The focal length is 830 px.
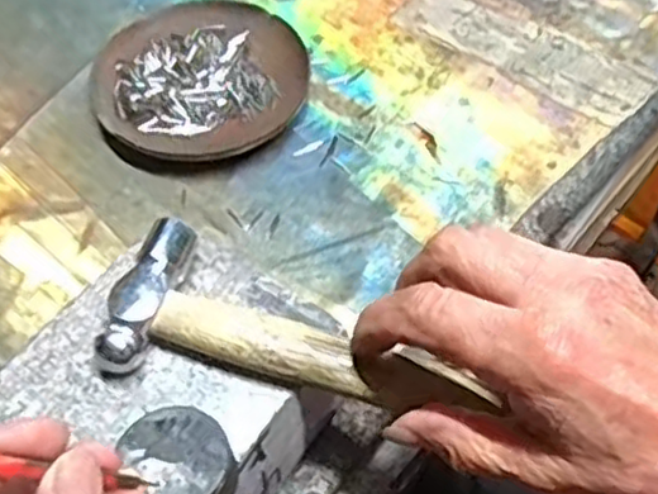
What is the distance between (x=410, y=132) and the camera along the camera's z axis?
455 mm

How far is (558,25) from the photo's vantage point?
501 millimetres

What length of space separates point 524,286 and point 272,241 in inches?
7.67

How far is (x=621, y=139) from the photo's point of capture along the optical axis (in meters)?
0.43

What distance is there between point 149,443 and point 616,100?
1.069 ft

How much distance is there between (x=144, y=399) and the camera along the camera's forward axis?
0.30 meters

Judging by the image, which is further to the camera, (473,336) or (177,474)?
(177,474)

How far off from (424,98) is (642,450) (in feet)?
0.93

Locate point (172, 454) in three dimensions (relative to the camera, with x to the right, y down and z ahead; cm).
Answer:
(-5.0, 6.7, 26.7)

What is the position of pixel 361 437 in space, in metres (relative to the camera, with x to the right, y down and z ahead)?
(0.014, 0.080, 0.341)

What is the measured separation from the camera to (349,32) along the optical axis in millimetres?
499

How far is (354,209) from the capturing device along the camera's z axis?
42.5cm

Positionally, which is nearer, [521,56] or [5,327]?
[5,327]

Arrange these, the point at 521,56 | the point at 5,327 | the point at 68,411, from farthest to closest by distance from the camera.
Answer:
the point at 521,56 > the point at 5,327 > the point at 68,411

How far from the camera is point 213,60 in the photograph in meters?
0.48

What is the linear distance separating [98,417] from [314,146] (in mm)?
205

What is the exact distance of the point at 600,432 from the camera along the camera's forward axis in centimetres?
22.5

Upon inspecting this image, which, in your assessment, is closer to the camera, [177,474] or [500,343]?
[500,343]

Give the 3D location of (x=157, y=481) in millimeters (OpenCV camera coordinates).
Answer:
(-54, 75, 262)

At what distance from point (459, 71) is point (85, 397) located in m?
0.29

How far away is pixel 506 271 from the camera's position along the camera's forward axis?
0.25 metres

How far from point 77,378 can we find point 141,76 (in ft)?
0.70

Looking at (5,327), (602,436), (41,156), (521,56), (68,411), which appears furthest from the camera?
(521,56)
